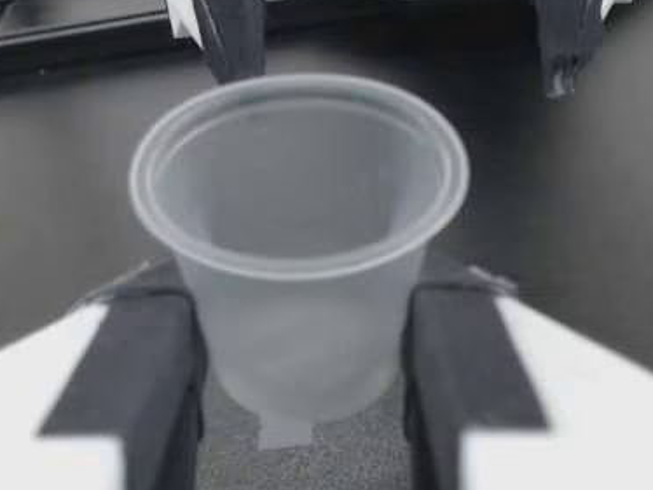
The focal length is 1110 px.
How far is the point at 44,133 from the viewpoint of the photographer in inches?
23.47

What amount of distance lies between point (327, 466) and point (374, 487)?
18 millimetres

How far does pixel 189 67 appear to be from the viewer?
0.636 metres

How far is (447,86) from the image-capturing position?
0.563m

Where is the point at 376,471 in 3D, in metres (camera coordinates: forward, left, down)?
(0.353, -0.016, 0.072)

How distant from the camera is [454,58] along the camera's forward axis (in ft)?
1.930

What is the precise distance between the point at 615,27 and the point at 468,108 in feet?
0.343

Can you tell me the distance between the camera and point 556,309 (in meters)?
0.402

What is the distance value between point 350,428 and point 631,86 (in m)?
0.249

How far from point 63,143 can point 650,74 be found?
296 mm

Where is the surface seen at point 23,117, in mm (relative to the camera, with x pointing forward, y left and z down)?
(619, 169, -71)

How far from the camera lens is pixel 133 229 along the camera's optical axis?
1.635ft

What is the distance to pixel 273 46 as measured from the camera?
0.644 m

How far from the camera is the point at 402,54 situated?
60.4 centimetres

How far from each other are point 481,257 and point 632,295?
62 mm

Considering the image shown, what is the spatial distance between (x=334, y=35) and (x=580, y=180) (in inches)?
8.63

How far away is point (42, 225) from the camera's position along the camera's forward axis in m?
0.514

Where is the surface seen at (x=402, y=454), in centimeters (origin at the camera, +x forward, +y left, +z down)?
(35.8, -2.5, 6.8)
